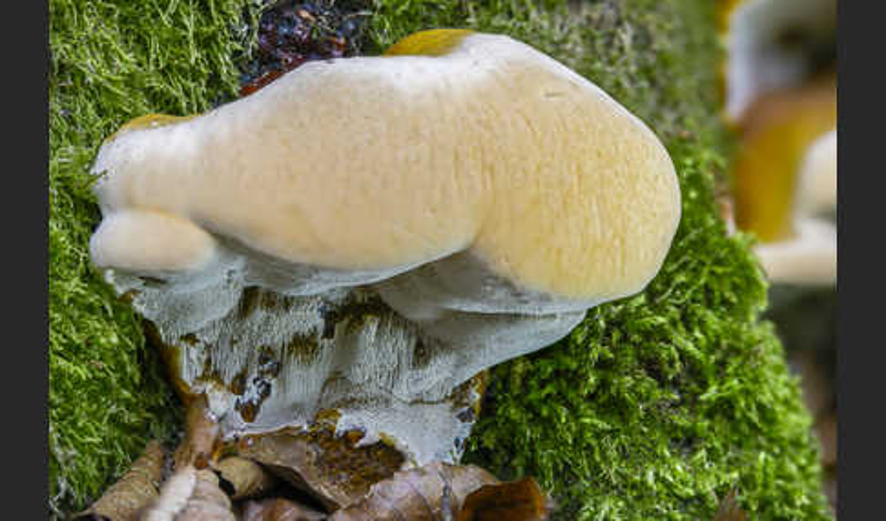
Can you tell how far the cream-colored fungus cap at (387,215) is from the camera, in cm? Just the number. 22.8
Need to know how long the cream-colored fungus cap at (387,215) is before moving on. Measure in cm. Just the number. 12.0
